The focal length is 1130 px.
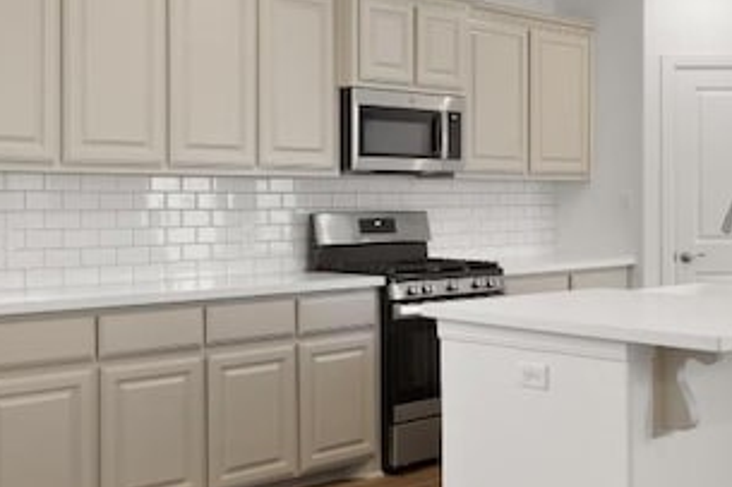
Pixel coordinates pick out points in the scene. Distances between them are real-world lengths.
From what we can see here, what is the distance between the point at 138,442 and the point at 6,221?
102 centimetres

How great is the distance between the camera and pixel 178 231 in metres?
5.09

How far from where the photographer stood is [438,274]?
206 inches

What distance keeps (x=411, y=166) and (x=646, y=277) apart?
1652 mm

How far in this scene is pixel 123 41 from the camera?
4.53m

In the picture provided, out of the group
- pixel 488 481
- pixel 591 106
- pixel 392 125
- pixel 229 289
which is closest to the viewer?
pixel 488 481

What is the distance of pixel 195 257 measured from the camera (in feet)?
16.8

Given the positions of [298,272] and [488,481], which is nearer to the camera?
[488,481]

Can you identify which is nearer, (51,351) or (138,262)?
(51,351)

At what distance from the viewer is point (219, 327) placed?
4527 mm

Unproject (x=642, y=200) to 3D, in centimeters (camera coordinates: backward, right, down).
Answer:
(-619, 154, -24)

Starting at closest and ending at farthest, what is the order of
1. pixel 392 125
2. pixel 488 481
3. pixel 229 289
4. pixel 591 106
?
pixel 488 481 < pixel 229 289 < pixel 392 125 < pixel 591 106

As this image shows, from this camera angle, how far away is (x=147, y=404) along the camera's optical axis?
14.3ft

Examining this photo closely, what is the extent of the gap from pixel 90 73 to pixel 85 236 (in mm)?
724

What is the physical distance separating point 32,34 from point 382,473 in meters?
2.34

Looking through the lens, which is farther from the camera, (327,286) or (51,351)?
(327,286)

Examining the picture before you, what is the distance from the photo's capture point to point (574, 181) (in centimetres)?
643

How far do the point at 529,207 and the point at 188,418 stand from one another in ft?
9.18

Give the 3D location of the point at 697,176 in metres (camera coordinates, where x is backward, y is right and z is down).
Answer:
(-6.20, 1.86, -0.38)

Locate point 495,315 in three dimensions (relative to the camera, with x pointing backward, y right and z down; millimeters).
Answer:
(-3384, 390, 216)

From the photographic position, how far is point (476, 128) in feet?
19.1

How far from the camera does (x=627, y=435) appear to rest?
304cm

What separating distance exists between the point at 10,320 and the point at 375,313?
1.60 m
